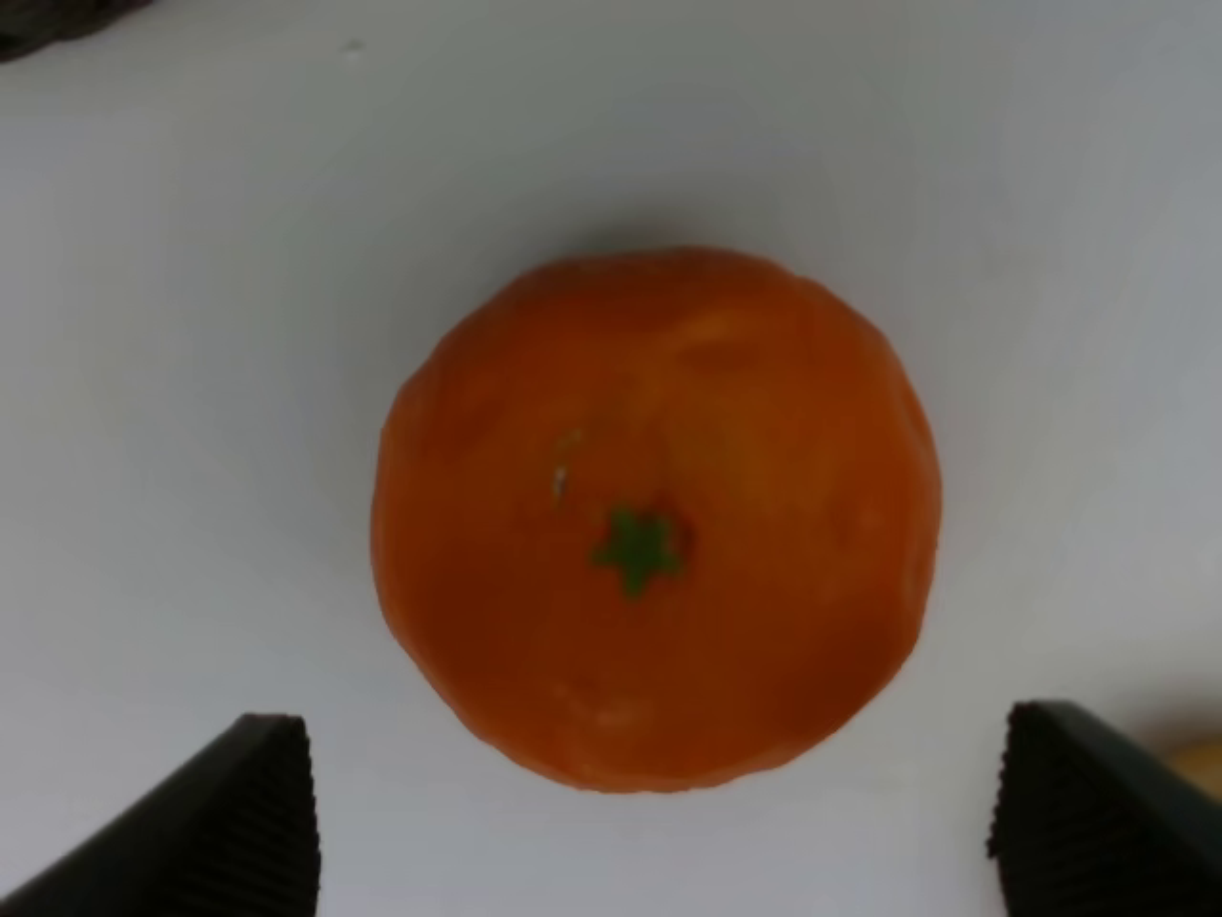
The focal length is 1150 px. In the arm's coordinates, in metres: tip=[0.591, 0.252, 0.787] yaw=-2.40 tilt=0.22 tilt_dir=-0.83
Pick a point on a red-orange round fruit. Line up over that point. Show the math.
Red-orange round fruit: pixel (659, 495)
Spot straight below the gripper: (648, 678)
Offset right in the image ~ 0.002 m
Offset up in the image ~ 0.023 m
Image right, in the arm's axes = (cos(yaw), sin(yaw)) = (cos(-2.40), sin(-2.40)) = (-0.737, -0.675)
Image up, in the arm's axes = (-sin(yaw), cos(yaw)) = (0.675, -0.737)
Move = offset right * image right + offset up * image up = 0.002 * (-0.737, -0.675) + 0.023 * (0.675, -0.737) = (0.014, -0.018) m
Target = tip + move = (0.591, 0.252) + (0.014, -0.018) = (0.605, 0.234) m
Distance to move = sqrt(0.014**2 + (-0.018)**2) = 0.023 m
Lined up before moving (within 0.02 m)? 0.023 >= 0.02, so no
